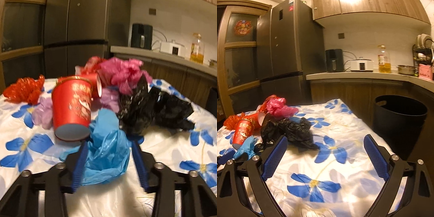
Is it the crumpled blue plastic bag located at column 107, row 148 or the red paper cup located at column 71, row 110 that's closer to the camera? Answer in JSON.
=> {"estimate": "crumpled blue plastic bag"}
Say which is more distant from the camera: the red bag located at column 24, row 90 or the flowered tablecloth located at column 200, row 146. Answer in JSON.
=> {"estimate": "red bag"}
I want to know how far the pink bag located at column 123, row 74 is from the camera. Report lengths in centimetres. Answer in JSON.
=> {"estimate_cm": 24.0}
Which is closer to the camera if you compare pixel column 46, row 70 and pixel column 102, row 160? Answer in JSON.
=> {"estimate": "pixel column 102, row 160"}
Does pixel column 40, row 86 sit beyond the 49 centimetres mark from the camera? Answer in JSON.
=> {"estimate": false}
